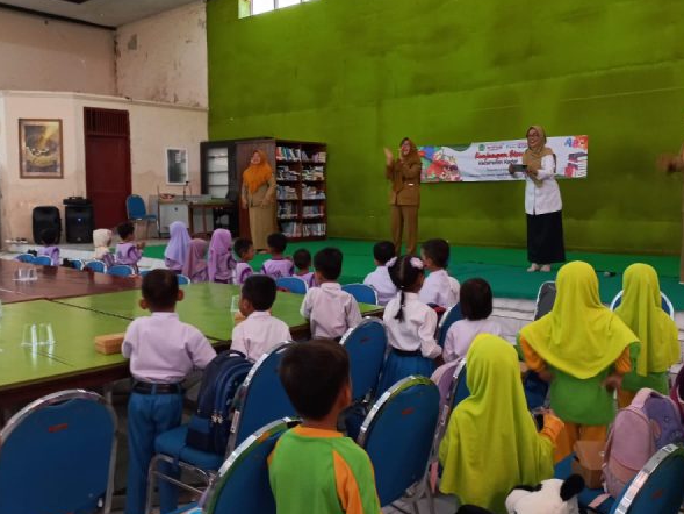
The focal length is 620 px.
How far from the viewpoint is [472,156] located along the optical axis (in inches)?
340

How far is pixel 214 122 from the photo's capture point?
12352mm

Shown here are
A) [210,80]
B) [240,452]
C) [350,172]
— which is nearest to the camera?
[240,452]

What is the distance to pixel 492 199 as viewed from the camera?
8523mm

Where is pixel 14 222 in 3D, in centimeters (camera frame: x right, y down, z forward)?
(-555, -60, 1086)

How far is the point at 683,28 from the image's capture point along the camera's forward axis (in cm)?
667

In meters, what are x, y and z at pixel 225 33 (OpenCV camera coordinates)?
(-2.23, -4.31, 11.81)

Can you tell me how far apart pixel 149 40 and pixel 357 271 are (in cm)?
924

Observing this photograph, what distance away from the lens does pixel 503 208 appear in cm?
844

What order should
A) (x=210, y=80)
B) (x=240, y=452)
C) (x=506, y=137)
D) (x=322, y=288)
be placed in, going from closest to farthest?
(x=240, y=452), (x=322, y=288), (x=506, y=137), (x=210, y=80)

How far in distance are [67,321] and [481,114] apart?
6.63 meters

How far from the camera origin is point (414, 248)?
7152mm

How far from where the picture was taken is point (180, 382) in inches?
97.0

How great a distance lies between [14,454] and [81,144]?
1043 centimetres

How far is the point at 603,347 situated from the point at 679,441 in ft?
1.23

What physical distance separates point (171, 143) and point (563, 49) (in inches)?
305

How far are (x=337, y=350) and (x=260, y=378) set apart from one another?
0.70 metres

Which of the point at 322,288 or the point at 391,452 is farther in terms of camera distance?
the point at 322,288

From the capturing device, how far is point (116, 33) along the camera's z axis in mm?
13977

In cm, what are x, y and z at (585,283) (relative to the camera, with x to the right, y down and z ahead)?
(89, 9, 219)

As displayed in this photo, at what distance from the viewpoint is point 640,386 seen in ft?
8.54

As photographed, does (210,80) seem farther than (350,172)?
Yes

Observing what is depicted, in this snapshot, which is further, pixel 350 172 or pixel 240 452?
pixel 350 172
